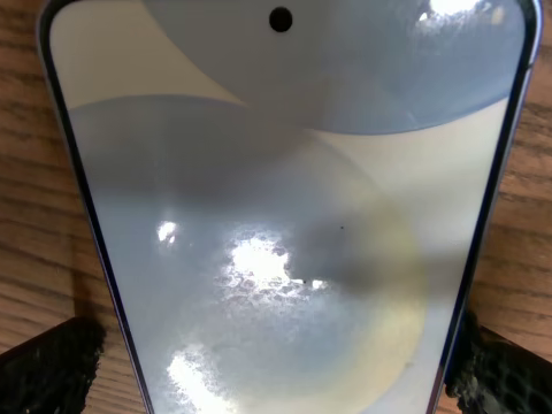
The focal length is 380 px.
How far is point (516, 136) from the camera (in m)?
0.07
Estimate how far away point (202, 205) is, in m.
0.07
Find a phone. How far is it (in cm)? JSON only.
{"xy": [289, 219], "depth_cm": 7.2}
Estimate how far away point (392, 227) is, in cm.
7.3
